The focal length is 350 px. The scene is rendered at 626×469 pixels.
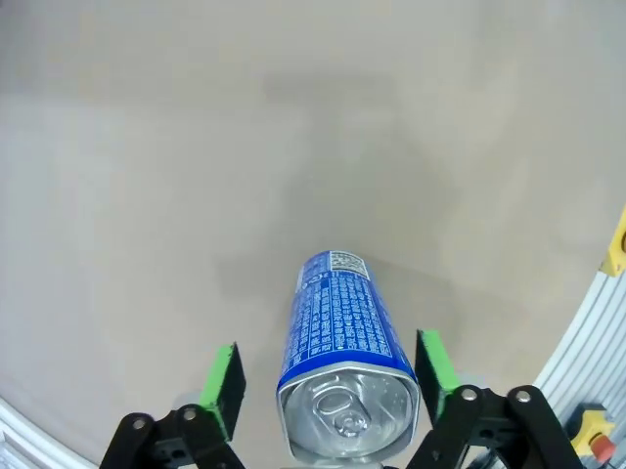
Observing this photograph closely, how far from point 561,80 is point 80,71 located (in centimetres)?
36.0

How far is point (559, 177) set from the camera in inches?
8.58

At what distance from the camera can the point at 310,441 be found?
4.44 inches

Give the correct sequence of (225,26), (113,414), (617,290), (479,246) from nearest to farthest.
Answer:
1. (225,26)
2. (479,246)
3. (113,414)
4. (617,290)

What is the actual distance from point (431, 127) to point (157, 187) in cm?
18.6

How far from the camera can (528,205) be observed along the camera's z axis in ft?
0.734

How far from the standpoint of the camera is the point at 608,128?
206mm

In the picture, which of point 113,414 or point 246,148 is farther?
point 113,414

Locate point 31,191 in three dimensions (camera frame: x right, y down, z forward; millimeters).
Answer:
(-237, -50, 219)

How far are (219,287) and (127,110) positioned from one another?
14.2 centimetres

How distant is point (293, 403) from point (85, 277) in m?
0.220

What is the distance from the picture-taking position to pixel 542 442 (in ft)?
0.232

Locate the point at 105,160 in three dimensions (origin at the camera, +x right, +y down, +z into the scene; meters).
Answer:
(-0.153, -0.066, 0.215)

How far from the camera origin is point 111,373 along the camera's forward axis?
0.852 ft

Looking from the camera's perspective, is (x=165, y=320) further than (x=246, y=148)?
Yes

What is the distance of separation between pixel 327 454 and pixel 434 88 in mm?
214

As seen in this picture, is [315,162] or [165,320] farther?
[165,320]

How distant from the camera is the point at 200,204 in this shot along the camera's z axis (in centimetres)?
22.4

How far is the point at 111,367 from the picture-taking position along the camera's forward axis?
25.8cm

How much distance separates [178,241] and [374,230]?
0.436 feet

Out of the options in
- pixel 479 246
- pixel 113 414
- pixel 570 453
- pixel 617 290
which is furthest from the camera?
pixel 617 290

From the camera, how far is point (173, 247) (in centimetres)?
23.1

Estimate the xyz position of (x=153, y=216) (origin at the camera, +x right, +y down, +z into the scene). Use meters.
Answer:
(-0.115, -0.025, 0.225)
